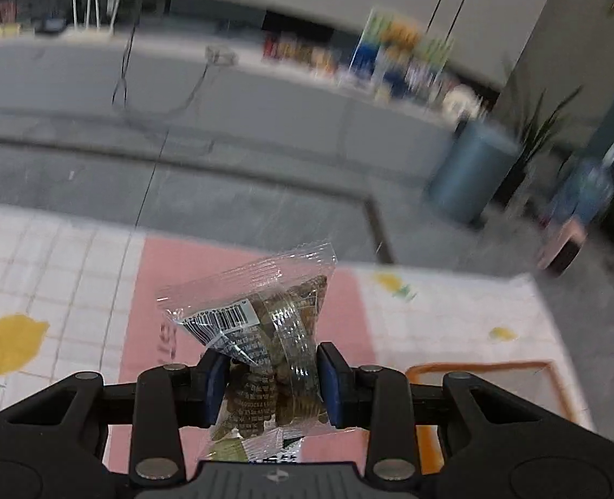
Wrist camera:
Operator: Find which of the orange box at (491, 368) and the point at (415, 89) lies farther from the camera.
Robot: The point at (415, 89).
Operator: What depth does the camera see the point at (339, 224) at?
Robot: About 1.29 meters.
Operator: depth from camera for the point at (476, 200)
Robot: About 1.46 meters.
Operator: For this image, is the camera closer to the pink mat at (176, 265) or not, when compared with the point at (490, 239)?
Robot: Yep.
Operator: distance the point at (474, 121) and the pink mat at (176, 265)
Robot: About 1.27 meters.
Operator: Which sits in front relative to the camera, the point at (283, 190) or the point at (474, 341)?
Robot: The point at (474, 341).
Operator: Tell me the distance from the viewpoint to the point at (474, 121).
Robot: About 1.35 meters.
